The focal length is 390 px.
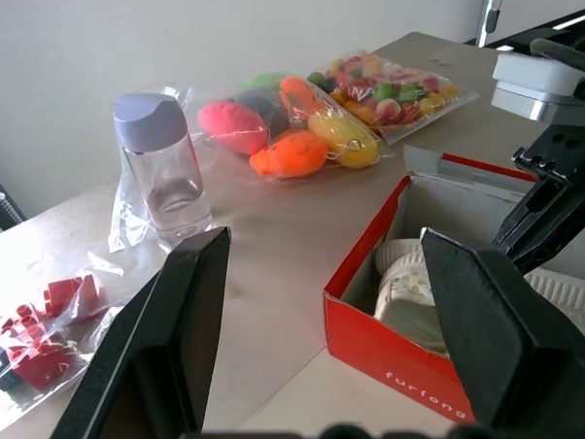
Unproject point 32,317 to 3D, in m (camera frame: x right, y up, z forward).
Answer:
(-0.186, -0.070, 0.269)

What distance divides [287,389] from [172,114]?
0.22 metres

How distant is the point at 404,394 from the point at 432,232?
0.627ft

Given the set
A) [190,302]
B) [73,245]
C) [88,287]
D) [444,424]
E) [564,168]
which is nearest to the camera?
[190,302]

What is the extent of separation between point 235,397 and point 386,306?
4.82 inches

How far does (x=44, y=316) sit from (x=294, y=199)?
23.3 cm

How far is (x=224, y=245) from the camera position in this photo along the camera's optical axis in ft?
0.31

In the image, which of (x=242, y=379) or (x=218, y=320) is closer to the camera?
(x=218, y=320)

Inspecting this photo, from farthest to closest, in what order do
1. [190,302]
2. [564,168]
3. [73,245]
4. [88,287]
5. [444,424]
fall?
[73,245]
[88,287]
[444,424]
[564,168]
[190,302]

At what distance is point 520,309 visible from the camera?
6.4cm

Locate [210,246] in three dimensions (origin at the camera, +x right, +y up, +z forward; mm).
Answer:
(-17, -6, 80)

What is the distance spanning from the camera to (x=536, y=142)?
19.8 cm

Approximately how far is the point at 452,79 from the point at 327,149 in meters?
0.31

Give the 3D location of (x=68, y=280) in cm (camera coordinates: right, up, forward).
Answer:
(-17.1, -4.7, 28.9)

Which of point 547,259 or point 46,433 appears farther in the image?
point 46,433

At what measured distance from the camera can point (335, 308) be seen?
224 millimetres

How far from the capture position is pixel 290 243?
13.62 inches

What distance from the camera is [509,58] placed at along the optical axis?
168 millimetres

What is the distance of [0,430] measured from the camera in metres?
0.25

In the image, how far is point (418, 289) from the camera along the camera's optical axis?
0.23m

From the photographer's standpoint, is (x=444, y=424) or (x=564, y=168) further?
(x=444, y=424)

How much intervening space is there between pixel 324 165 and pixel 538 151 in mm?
237

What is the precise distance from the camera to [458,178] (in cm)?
28.8
